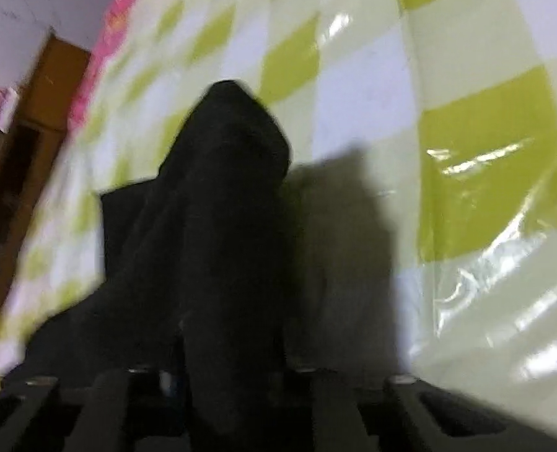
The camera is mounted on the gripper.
- How much distance separates the camera from the checked cloth located at [471, 7] (centimetres)?
- Close to 15.3 cm.
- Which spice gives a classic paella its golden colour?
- Saffron
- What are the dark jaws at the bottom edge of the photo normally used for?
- Gripping and holding objects
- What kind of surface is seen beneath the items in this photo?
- A shiny green-and-white checked covering
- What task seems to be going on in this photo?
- A piece of black fabric seems to be being handled, perhaps picked up or folded.
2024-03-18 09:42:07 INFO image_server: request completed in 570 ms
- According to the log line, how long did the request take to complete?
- The request took 570 ms to complete.
